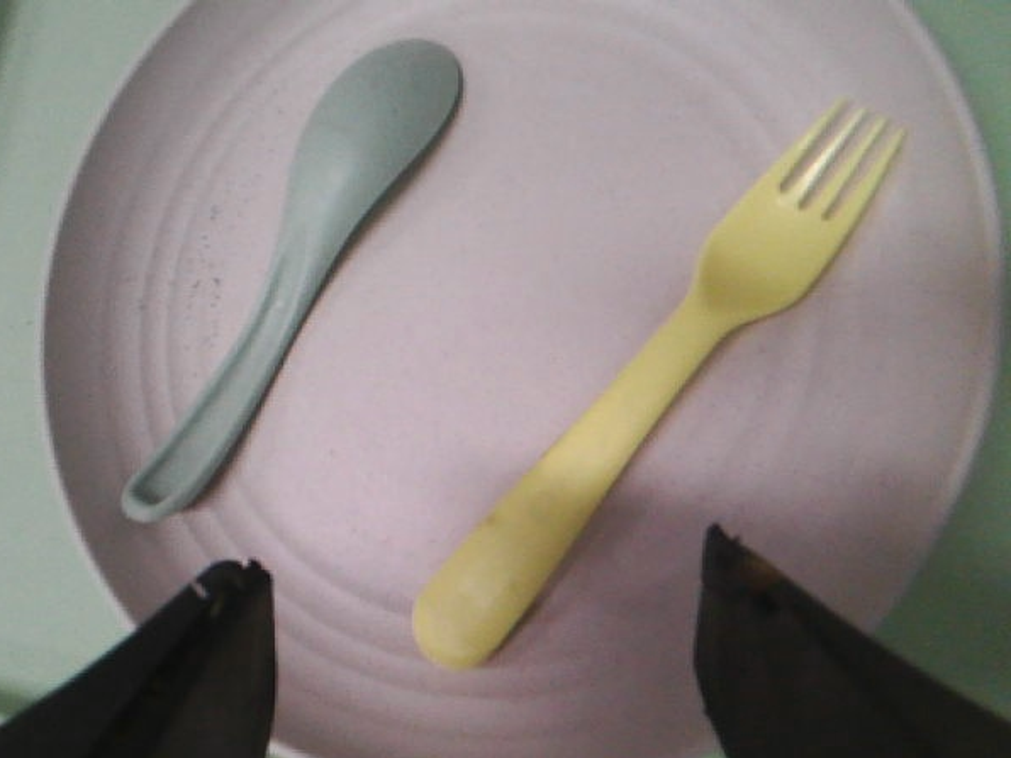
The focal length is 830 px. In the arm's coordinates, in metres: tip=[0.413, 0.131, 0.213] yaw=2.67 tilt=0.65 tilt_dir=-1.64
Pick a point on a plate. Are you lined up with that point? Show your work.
Plate: at (616, 122)
Spot straight below the gripper: (586, 602)
Error right in the image ≈ 0.014 m
Error up in the image ≈ 0.122 m
Image right, in the arm's axes = (cos(yaw), sin(yaw)) = (cos(2.67), sin(2.67)) = (-0.891, 0.454)
Image up, in the arm's axes = (-sin(yaw), cos(yaw)) = (-0.454, -0.891)
Move = error right × image right + error up × image up = 0.014 × (-0.891, 0.454) + 0.122 × (-0.454, -0.891) = (-0.068, -0.102) m
New position = tip + move = (0.413, 0.131) + (-0.068, -0.102) = (0.345, 0.029) m
Distance to move = √((-0.068)² + (-0.102)²) = 0.123 m
Lined up (within 0.02 m)? 0.123 ≥ 0.02, so no
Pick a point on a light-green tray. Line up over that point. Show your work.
Light-green tray: at (21, 611)
Spot straight below the gripper: (586, 602)
Error right in the image ≈ -0.165 m
Error up in the image ≈ -0.001 m
Image right, in the arm's axes = (cos(yaw), sin(yaw)) = (cos(2.67), sin(2.67)) = (-0.891, 0.454)
Image up, in the arm's axes = (-sin(yaw), cos(yaw)) = (-0.454, -0.891)
Move = error right × image right + error up × image up = -0.165 × (-0.891, 0.454) + (-0.001) × (-0.454, -0.891) = (0.147, -0.074) m
New position = tip + move = (0.413, 0.131) + (0.147, -0.074) = (0.560, 0.057) m
Distance to move = √(0.147² + (-0.074)²) = 0.165 m
Lined up to begin with (within 0.02 m)? 0.165 ≥ 0.02, so no
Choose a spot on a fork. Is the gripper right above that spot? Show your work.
Fork: at (776, 241)
Spot straight below the gripper: (586, 602)
Error right in the image ≈ 0.050 m
Error up in the image ≈ 0.083 m
Image right, in the arm's axes = (cos(yaw), sin(yaw)) = (cos(2.67), sin(2.67)) = (-0.891, 0.454)
Image up, in the arm's axes = (-sin(yaw), cos(yaw)) = (-0.454, -0.891)
Move = error right × image right + error up × image up = 0.050 × (-0.891, 0.454) + 0.083 × (-0.454, -0.891) = (-0.082, -0.051) m
New position = tip + move = (0.413, 0.131) + (-0.082, -0.051) = (0.331, 0.080) m
Distance to move = √((-0.082)² + (-0.051)²) = 0.097 m
Lined up (within 0.02 m)? 0.097 ≥ 0.02, so no
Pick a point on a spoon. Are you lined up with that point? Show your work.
Spoon: at (387, 109)
Spot straight below the gripper: (586, 602)
Error right in the image ≈ -0.044 m
Error up in the image ≈ 0.129 m
Image right, in the arm's axes = (cos(yaw), sin(yaw)) = (cos(2.67), sin(2.67)) = (-0.891, 0.454)
Image up, in the arm's axes = (-sin(yaw), cos(yaw)) = (-0.454, -0.891)
Move = error right × image right + error up × image up = -0.044 × (-0.891, 0.454) + 0.129 × (-0.454, -0.891) = (-0.019, -0.135) m
New position = tip + move = (0.413, 0.131) + (-0.019, -0.135) = (0.394, -0.004) m
Distance to move = √((-0.019)² + (-0.135)²) = 0.136 m
Lined up (within 0.02 m)? 0.136 ≥ 0.02, so no
